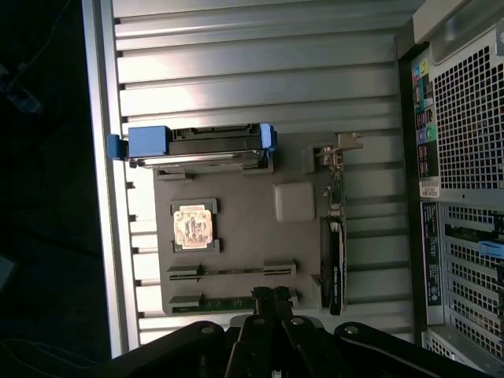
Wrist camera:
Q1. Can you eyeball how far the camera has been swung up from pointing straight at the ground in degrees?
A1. Around 1 deg

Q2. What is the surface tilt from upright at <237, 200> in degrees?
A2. Around 89 deg

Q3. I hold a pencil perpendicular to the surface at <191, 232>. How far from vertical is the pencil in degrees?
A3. Around 2 deg

